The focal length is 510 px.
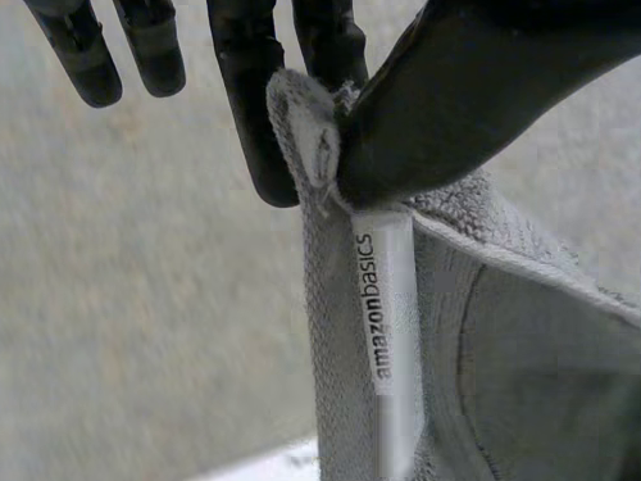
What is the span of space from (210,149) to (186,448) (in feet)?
1.115

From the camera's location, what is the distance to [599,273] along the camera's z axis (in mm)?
823

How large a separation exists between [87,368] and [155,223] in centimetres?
16.9

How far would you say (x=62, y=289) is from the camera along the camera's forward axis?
51.8cm

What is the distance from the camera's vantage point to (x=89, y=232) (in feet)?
1.737

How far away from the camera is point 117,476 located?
1.744 ft

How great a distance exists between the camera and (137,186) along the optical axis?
1.805 ft

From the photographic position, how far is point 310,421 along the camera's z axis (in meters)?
0.618

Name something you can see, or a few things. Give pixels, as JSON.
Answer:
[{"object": "white sewn-in label", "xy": [387, 322]}]

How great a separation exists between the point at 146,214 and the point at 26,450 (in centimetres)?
26.7

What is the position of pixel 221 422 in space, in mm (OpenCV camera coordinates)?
(-114, 209, 576)

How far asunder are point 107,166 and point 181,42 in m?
0.167

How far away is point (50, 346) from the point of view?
512 mm

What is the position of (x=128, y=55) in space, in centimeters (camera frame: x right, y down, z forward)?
(-21.2, -20.5, 54.9)

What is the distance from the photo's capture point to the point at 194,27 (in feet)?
1.904
